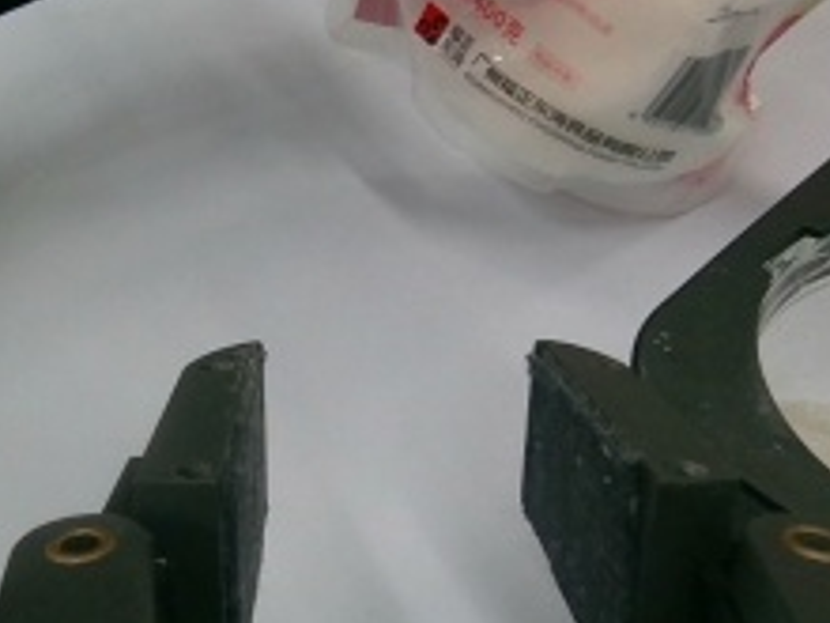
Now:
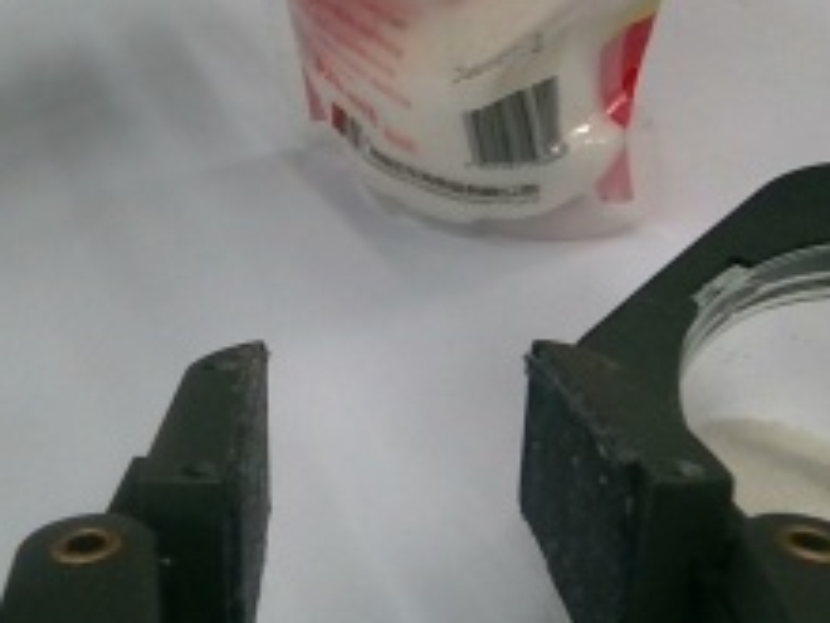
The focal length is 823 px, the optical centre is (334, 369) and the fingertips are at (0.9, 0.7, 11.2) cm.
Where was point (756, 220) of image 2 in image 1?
[825, 191]
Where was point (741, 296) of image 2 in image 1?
[813, 266]
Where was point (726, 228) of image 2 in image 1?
[796, 198]
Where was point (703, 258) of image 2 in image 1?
[775, 228]
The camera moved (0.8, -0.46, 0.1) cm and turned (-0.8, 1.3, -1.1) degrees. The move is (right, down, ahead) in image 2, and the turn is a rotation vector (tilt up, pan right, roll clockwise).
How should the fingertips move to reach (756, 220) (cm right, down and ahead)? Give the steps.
In image 1: (825, 191)
Lens distortion: small
With the camera's turn undone = (825, 191) rotated by (0.8, -1.3, 1.1) degrees = (805, 191)
Parallax in x = 805 - 756 = 49 px
Pixels from centre = 805 - 334 = 471 px
Depth = (focal length × move right - pixels from centre × move ahead) / parallax = (823 × 0.8 - 471 × 0.1) / 49 = (658.4 - 47.1) / 49 = 611.3 / 49 = 12.5 cm
Right of the camera = (x - centre x) × depth / focal length = (756 - 334) × 12.5 / 823 = 6.4 cm
Down from the camera = (y - centre y) × depth / focal length = (220 - 369) × 12.5 / 823 = -2.3 cm
Offset = (right, down, depth) - fingertips = (6.4, -2.3, 12.5) - (0.9, 0.7, 11.2) = (5.5, -3.0, 1.3) cm
Between the fingers? no
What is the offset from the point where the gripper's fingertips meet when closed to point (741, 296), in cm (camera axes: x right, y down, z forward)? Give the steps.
In image 1: (813, 266)
Lens distortion: small
With the camera's turn undone = (813, 266) rotated by (0.8, -1.3, 1.1) degrees = (791, 265)
Parallax in x = 791 - 741 = 50 px
Pixels from centre = 791 - 334 = 457 px
Depth = (focal length × move right - pixels from centre × move ahead) / parallax = (823 × 0.8 - 457 × 0.1) / 50 = (658.4 - 45.7) / 50 = 612.7 / 50 = 12.3 cm
Right of the camera = (x - centre x) × depth / focal length = (741 - 334) × 12.3 / 823 = 6.1 cm
Down from the camera = (y - centre y) × depth / focal length = (296 - 369) × 12.3 / 823 = -1.1 cm
Offset = (right, down, depth) - fingertips = (6.1, -1.1, 12.3) - (0.9, 0.7, 11.2) = (5.2, -1.8, 1.1) cm
Between the fingers? no
